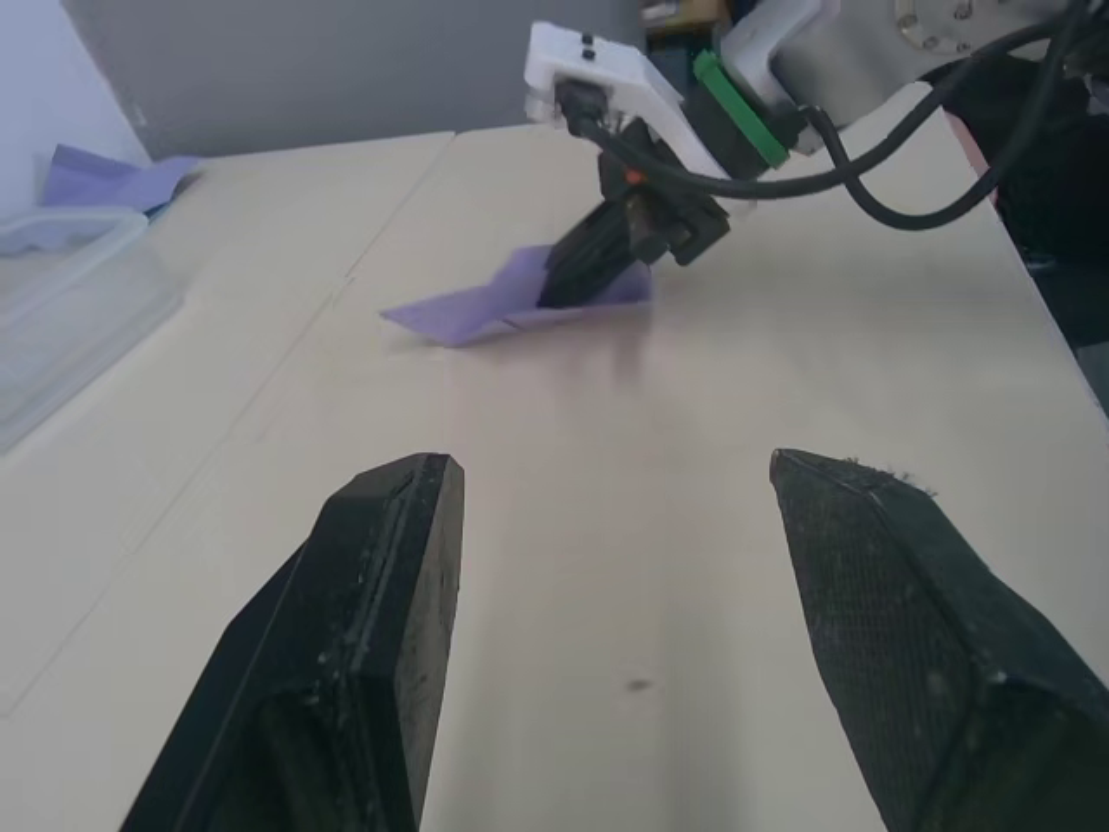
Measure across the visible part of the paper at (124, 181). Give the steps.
Actual span ≈ 12.4 cm
Edge pixels: (47, 174), (175, 186)
Span in pixels = √((175 − 47)² + (186 − 174)²) = 129 px
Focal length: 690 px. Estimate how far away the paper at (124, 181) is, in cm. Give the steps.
Depth = focal length × actual span ÷ span in pixels = 690 × 12.4 ÷ 129 = 66.3 cm
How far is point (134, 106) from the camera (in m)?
0.713
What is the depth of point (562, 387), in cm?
32.8
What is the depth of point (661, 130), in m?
0.277
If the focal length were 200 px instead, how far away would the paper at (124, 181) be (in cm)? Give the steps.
Depth = focal length × actual span ÷ span in pixels = 200 × 12.4 ÷ 129 = 19.2 cm
